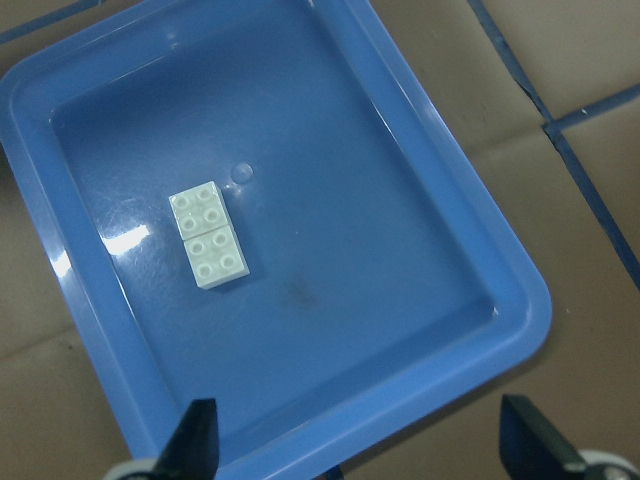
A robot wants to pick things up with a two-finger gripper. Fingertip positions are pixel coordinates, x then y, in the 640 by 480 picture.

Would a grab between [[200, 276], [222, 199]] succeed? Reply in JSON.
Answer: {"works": false, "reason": "too_narrow"}

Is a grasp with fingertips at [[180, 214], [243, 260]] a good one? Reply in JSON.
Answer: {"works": false, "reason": "too_narrow"}

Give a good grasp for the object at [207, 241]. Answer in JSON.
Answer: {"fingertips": [[173, 252], [249, 222]]}

